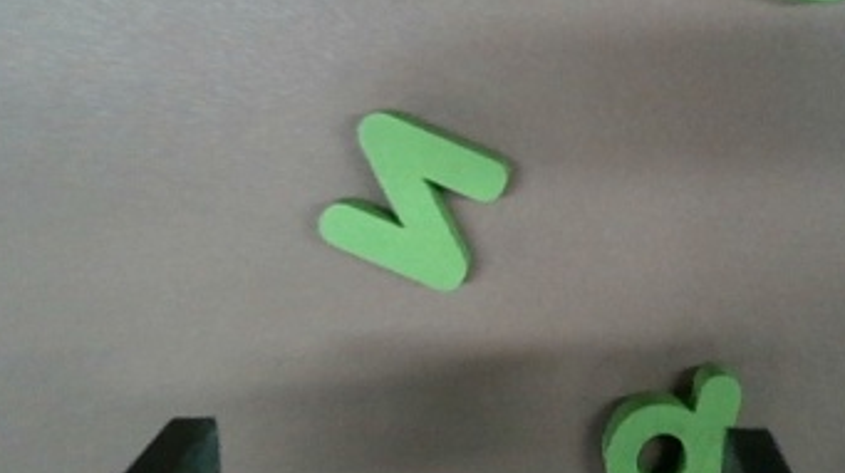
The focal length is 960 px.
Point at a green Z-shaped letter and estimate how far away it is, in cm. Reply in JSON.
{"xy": [415, 238], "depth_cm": 19.5}
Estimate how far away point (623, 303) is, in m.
0.205
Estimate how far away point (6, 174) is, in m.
0.201
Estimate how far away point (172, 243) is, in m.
0.202
